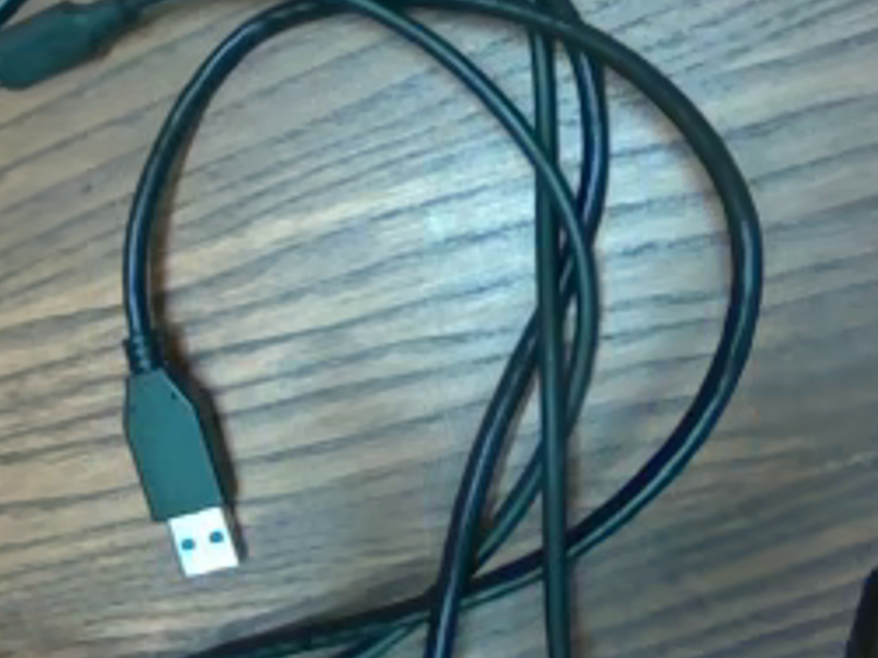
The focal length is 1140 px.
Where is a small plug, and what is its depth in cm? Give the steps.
Pixel: (166, 414)
Edges: (153, 368), (212, 573)
Size in pixels = √((212 - 153)² + (573 - 368)²) = 213 px
True size ≈ 4.1 cm
Distance from the camera = focal length × true size / size in pixels = 1140 × 4.1 / 213 = 21.9 cm
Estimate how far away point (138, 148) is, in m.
0.236
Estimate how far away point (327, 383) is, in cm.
22.0
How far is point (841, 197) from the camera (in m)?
0.198
